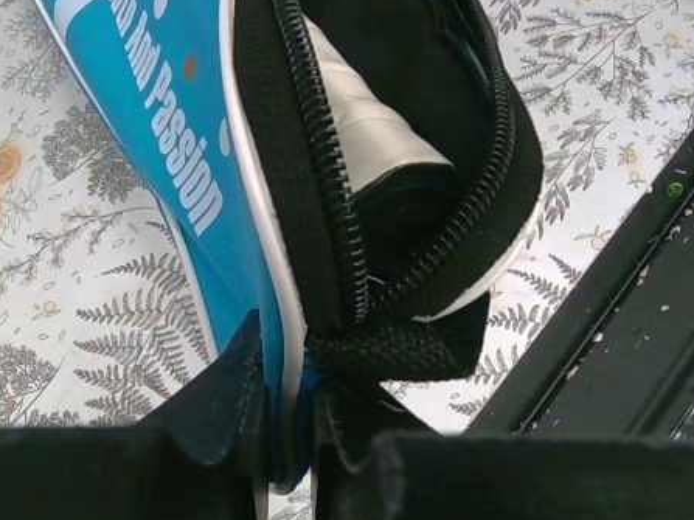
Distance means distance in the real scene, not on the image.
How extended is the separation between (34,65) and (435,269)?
432 mm

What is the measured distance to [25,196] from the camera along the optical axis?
39.5cm

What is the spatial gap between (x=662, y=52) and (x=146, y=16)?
356mm

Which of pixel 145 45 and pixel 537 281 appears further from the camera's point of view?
pixel 537 281

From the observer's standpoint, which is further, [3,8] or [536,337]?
[3,8]

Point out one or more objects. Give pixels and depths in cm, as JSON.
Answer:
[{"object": "black zipper", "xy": [320, 163], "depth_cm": 10.5}]

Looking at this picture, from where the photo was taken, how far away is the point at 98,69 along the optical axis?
243 mm

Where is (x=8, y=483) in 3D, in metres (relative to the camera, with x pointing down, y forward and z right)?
(0.012, 0.031, -0.018)

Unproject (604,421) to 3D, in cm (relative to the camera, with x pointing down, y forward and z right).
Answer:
(8.9, 34.8, 14.2)

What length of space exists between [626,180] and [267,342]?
0.348 m

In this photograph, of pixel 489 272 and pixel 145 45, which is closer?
pixel 489 272

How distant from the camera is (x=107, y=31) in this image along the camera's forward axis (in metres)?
0.244

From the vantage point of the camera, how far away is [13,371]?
35.9 cm

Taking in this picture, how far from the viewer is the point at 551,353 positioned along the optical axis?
361mm

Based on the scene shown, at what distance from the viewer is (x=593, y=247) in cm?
37.9

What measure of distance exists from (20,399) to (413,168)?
0.337 m

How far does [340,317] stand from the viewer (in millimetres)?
102

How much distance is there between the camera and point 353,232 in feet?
0.332
